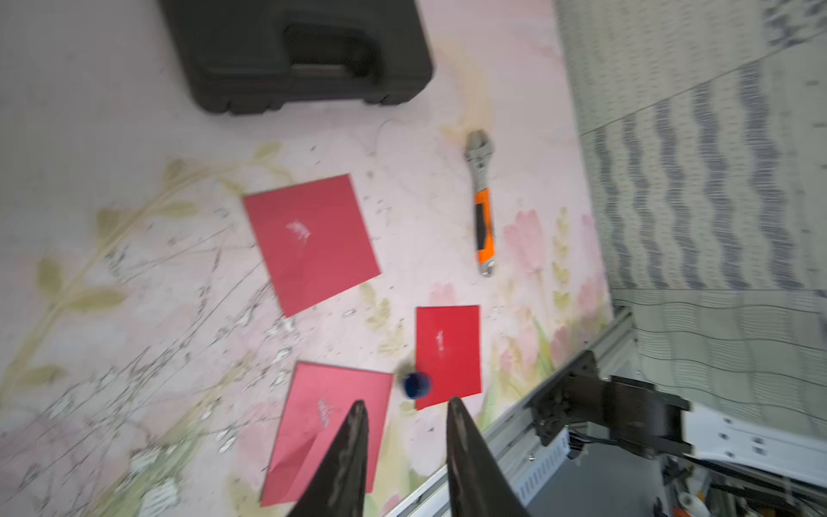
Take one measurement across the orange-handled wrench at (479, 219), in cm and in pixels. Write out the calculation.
Real size ≈ 19.8 cm
Endpoints: (478, 130), (481, 273)
Apparent size = sqrt((481 - 478)^2 + (273 - 130)^2) = 143 px
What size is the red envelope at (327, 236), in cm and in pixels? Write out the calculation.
Real size ≈ 10.5 cm
Endpoints: (263, 258), (364, 224)
Apparent size = sqrt((364 - 263)^2 + (258 - 224)^2) = 107 px
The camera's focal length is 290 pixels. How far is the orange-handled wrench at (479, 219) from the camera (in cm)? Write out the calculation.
Distance = focal length * real size / apparent size = 290 * 19.8 / 143 = 40.2 cm
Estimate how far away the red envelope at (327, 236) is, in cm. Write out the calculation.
Distance = focal length * real size / apparent size = 290 * 10.5 / 107 = 28.5 cm
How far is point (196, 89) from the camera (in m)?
0.214
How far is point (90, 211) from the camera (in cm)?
20.6
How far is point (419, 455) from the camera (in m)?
0.335
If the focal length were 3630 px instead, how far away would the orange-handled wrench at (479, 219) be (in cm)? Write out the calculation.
Distance = focal length * real size / apparent size = 3630 * 19.8 / 143 = 502.6 cm
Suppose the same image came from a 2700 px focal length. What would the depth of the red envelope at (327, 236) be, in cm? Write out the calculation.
Distance = focal length * real size / apparent size = 2700 * 10.5 / 107 = 265.0 cm
